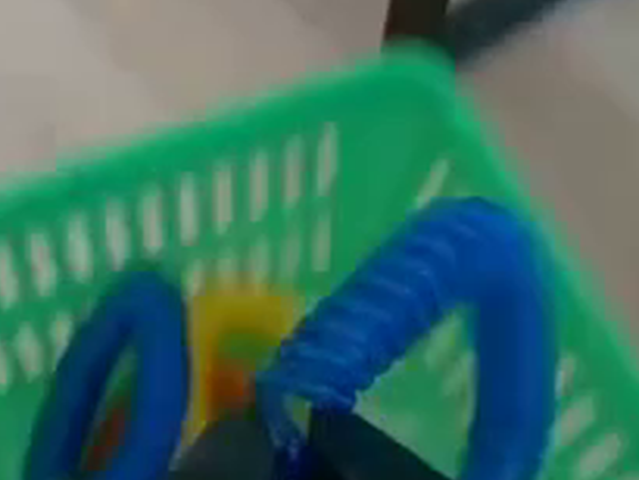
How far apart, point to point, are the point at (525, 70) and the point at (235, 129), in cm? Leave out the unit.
11.3
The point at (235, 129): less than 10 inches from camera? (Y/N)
Y
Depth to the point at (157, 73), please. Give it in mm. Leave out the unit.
251
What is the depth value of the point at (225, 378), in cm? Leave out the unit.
18.8
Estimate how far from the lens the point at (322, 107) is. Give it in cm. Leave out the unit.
18.1
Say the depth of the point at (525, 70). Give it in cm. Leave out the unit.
26.5
